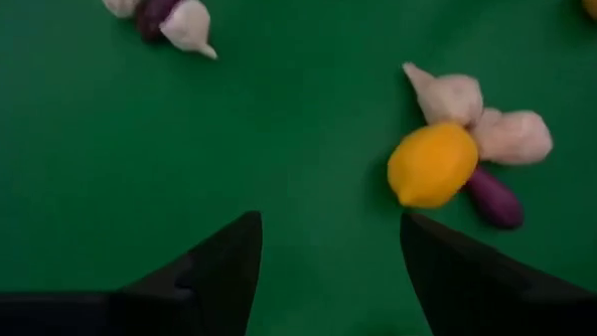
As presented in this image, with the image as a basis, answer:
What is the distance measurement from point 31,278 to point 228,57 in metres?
0.187

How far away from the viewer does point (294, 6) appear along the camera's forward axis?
267 mm

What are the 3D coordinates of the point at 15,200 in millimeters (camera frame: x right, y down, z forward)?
(-172, 20, 199)

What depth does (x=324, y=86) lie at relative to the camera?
25.3 cm

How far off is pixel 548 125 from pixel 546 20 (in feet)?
0.374

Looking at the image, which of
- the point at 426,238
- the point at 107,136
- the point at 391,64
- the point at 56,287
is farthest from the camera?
the point at 391,64

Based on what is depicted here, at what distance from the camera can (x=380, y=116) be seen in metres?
0.254

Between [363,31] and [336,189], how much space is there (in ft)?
0.453

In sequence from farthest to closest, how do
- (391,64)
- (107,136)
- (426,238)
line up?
(391,64) → (107,136) → (426,238)

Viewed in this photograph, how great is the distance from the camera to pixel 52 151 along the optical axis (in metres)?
0.210

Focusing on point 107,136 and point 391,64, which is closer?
point 107,136

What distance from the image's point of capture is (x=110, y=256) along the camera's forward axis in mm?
199

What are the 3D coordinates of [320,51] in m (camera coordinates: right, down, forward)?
(0.018, -0.093, 0.260)

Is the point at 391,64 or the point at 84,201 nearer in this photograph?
the point at 84,201

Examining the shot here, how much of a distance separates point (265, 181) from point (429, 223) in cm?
14.6

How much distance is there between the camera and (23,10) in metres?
0.230

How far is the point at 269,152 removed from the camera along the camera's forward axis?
0.232 metres

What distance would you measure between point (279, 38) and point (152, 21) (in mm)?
91

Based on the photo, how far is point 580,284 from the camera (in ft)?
0.803

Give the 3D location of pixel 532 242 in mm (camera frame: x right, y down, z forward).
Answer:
(182, 58, 247)

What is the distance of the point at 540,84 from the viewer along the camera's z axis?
28.9cm

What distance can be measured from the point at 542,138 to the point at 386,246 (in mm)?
141
